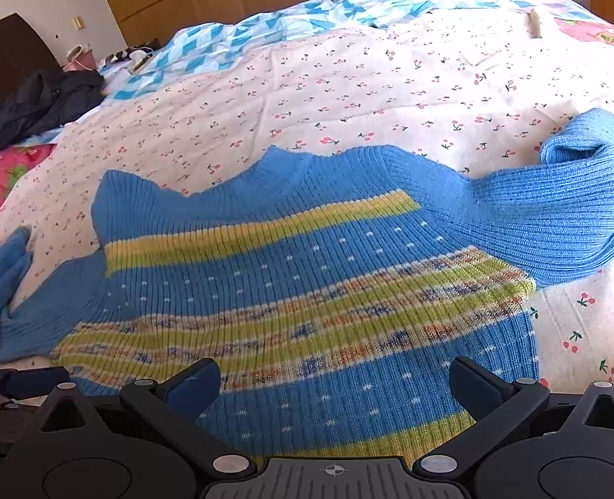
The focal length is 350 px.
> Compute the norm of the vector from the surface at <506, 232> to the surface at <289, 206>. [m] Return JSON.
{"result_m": 0.159}
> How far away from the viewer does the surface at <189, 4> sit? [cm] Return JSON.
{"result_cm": 181.8}
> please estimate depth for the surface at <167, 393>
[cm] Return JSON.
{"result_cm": 9.3}
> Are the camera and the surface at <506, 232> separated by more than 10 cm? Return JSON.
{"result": true}
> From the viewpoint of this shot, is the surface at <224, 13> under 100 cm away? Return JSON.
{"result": false}
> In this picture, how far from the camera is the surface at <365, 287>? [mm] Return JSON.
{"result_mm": 214}
